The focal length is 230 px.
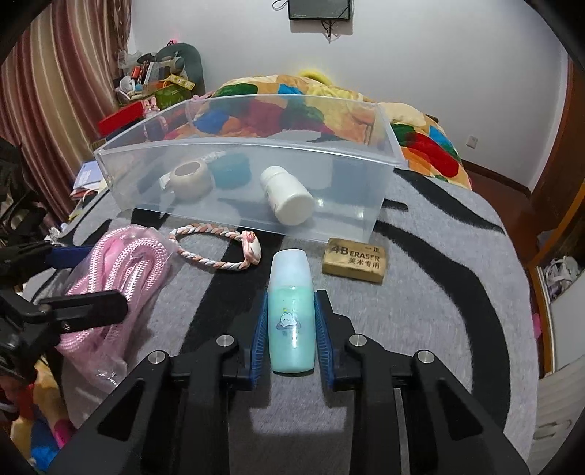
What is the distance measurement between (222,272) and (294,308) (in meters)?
0.059

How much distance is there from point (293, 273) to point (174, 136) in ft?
0.836

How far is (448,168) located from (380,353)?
22.46 inches

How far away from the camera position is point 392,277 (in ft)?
0.443

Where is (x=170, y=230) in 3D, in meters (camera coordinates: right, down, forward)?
(-0.099, -0.010, 0.174)

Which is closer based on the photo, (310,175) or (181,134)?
(310,175)

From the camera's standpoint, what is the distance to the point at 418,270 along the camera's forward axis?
13.7 centimetres

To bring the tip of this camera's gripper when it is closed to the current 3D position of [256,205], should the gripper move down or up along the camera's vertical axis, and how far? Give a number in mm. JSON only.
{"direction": "up", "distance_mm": 61}

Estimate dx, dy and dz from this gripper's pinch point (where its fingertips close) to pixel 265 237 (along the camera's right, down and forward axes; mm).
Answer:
(-16, -40, 35)

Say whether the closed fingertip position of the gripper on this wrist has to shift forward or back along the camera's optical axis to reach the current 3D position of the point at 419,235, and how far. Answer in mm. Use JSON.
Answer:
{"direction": "forward", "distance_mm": 31}

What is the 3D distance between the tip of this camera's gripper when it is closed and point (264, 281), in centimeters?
2.1

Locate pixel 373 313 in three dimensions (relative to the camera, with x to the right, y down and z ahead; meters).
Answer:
(0.050, 0.041, 0.119)

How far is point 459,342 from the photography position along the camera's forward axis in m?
0.096

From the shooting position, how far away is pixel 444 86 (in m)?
0.996

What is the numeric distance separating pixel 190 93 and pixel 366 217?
1846 millimetres

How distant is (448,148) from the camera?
0.529 m

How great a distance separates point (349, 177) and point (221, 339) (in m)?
0.100

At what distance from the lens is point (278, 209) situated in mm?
147

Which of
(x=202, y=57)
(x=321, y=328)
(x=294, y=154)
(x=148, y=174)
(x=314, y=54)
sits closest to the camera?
(x=321, y=328)

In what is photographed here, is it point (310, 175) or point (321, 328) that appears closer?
point (321, 328)

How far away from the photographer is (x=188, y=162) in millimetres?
136

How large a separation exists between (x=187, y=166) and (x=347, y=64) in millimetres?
1609

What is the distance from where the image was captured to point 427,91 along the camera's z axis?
1.087 meters

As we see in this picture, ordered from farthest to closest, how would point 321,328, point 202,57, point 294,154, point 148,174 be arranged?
point 202,57 → point 148,174 → point 294,154 → point 321,328

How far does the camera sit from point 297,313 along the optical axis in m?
0.107

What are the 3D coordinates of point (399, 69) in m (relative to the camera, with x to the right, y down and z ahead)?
(0.762, -1.175, 1.043)

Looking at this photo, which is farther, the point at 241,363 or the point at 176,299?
the point at 176,299
